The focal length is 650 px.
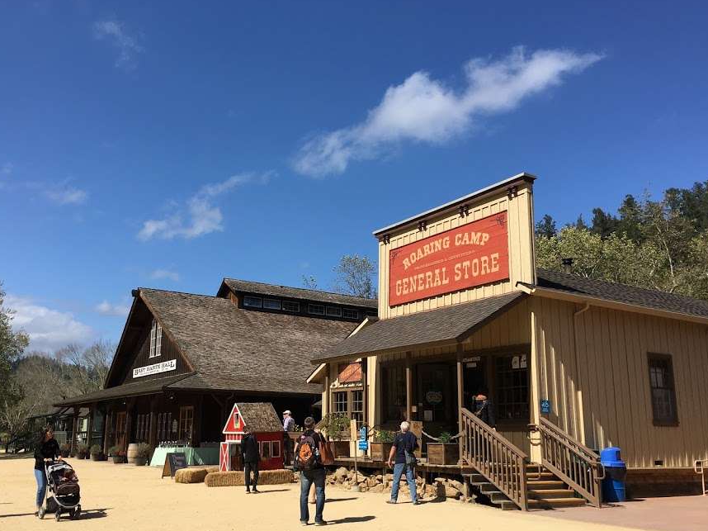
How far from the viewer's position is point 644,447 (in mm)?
15648

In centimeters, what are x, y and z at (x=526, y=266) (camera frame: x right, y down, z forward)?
(390, 3, 1488)

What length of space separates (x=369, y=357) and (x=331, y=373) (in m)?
2.27

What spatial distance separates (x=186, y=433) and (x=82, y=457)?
970 centimetres

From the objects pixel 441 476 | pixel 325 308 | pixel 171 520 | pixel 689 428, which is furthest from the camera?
pixel 325 308

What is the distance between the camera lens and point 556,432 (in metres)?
13.5

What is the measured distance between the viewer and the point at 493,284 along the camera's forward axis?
15.7 meters

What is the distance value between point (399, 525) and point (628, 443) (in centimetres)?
772

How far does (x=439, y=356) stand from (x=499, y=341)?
1956mm

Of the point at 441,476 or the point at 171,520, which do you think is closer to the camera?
the point at 171,520

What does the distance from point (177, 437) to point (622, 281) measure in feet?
99.9

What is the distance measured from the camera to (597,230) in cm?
7884

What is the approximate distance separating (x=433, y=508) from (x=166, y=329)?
17.6 m

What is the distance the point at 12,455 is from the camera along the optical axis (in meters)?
37.4

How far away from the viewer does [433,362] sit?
16896 mm

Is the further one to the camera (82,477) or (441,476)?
(82,477)

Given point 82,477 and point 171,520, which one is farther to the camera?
point 82,477

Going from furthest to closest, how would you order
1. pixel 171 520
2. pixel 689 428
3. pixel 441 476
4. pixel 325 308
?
pixel 325 308
pixel 689 428
pixel 441 476
pixel 171 520

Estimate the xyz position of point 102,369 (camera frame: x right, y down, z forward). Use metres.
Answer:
(-24.44, 10.13, 62.71)

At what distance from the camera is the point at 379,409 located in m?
18.0

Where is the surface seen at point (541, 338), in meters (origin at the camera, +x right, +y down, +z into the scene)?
(4.15, 1.61, 14.53)

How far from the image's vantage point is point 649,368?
16490 millimetres

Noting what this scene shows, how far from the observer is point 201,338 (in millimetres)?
27317
